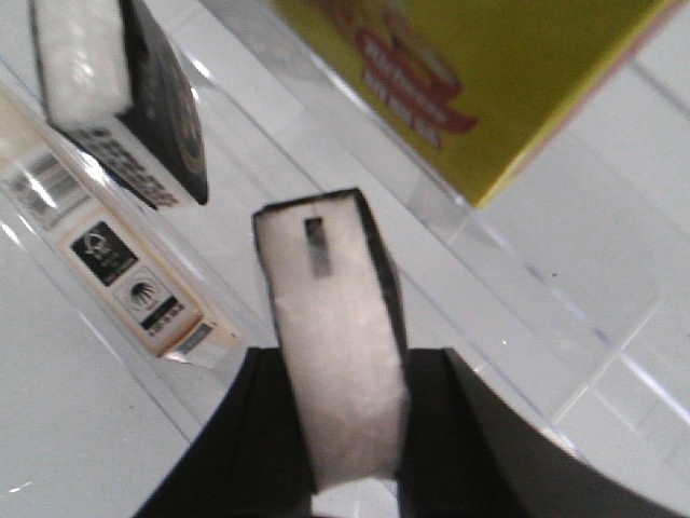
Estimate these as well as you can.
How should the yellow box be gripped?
Gently, by its sides

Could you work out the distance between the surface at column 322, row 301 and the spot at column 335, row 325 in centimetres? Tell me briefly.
Best guess: 0.4 cm.

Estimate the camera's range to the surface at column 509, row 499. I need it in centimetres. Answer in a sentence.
I'd estimate 7.0 cm.

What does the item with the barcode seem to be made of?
Printed cardboard

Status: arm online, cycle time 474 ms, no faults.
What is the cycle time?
The cycle time is 474 ms.

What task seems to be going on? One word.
Picking

